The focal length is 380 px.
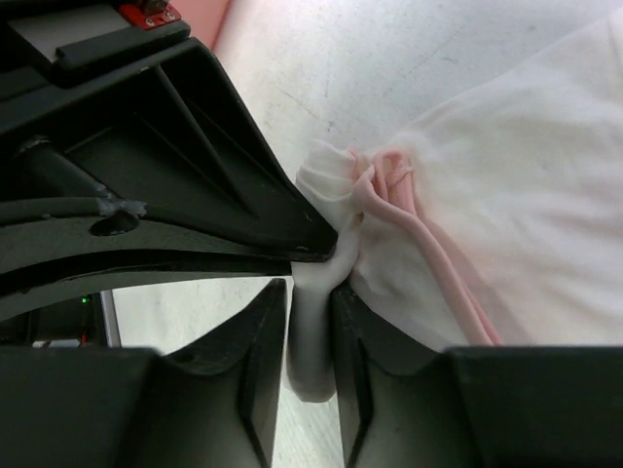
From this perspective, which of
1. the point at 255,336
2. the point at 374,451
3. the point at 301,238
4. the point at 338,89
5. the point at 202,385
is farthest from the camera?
the point at 338,89

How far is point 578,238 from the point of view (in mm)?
89

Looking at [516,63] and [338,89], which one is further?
[338,89]

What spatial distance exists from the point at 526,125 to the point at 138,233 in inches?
4.02

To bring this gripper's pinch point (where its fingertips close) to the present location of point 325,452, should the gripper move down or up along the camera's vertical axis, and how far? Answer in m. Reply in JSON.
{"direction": "down", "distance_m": 0.069}

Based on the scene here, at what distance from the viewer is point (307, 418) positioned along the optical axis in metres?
0.162

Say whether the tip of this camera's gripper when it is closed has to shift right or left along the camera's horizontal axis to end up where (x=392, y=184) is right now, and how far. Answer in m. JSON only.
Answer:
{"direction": "right", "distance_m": 0.031}

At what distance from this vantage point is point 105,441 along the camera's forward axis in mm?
31

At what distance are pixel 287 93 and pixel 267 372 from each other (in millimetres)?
147

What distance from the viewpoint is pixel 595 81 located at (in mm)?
91

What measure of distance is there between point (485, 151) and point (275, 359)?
89 millimetres

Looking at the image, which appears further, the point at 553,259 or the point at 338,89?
the point at 338,89

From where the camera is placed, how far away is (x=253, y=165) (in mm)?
122

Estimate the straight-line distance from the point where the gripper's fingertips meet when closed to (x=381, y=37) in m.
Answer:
0.100

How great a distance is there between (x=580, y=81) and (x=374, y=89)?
0.238 feet

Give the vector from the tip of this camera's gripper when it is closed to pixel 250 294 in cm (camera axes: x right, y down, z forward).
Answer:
(-2.9, 1.5, 5.9)

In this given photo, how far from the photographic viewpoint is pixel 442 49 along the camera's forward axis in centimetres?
12.7

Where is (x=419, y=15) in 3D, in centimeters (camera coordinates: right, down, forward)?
(3.9, -7.8, 13.6)

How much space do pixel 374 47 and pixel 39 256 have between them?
13.5 cm

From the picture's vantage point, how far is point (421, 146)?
12.6cm

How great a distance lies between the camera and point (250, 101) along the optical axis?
0.753ft

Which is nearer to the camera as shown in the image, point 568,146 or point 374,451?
point 374,451

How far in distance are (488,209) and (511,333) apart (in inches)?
1.33

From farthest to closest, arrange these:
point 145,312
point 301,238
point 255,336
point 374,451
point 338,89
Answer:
point 145,312 → point 338,89 → point 301,238 → point 255,336 → point 374,451

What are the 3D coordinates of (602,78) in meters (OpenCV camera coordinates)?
(0.070, -0.037, 0.090)

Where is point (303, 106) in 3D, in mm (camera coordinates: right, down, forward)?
(-3, -61, 186)

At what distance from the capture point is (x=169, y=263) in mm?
110
